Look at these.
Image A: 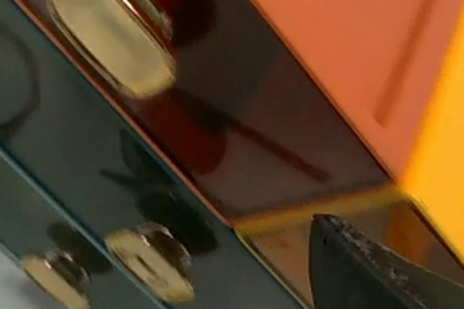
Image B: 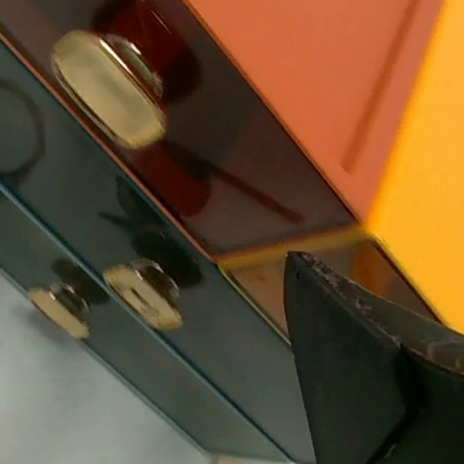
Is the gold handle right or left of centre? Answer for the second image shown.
Left

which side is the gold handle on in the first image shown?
Left

